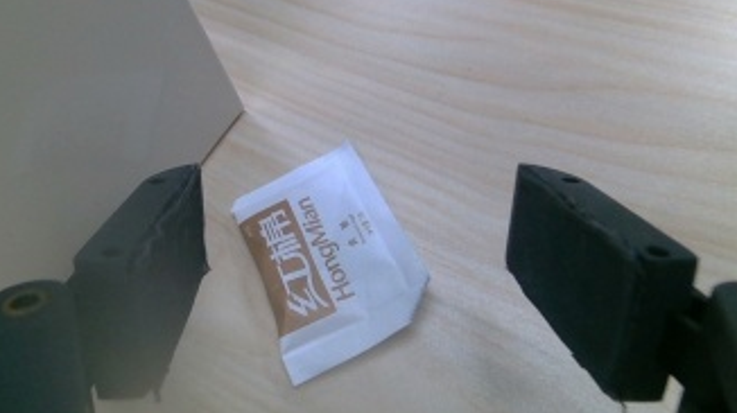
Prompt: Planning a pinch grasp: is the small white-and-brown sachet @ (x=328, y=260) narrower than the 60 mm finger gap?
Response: Yes

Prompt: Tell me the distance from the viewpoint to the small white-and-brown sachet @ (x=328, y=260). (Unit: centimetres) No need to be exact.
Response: 16

